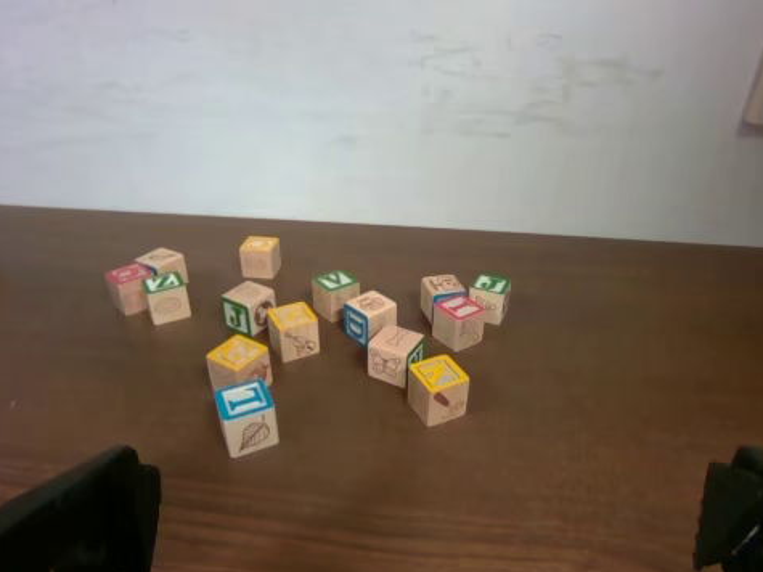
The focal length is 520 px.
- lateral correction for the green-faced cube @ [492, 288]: 72 millimetres to the right
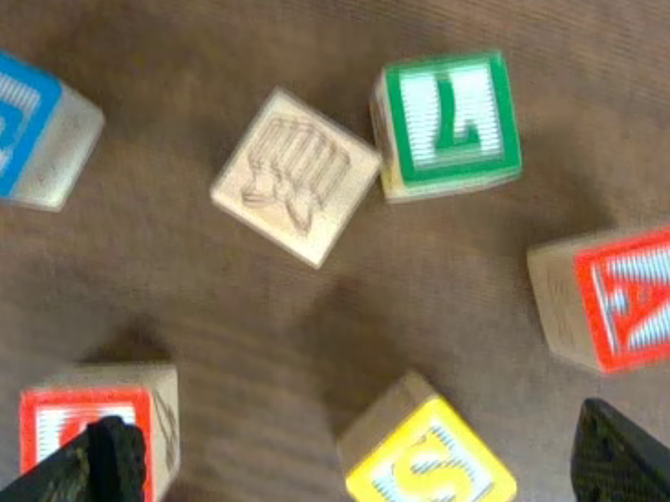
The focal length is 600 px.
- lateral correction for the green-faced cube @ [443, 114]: 27 millimetres to the right
